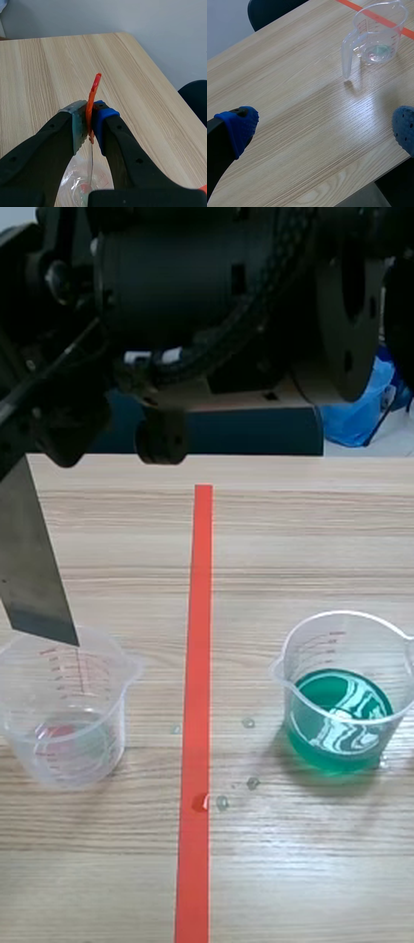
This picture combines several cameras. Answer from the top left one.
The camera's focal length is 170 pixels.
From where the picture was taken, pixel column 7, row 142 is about 39.0 centimeters away.
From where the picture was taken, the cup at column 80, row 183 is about 35.9 centimeters away.
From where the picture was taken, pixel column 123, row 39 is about 71.8 centimeters away.
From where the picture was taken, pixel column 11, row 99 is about 46.1 centimeters away.
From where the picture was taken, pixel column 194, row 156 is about 43.8 centimeters away.
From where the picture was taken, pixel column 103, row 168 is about 38.7 centimeters away.
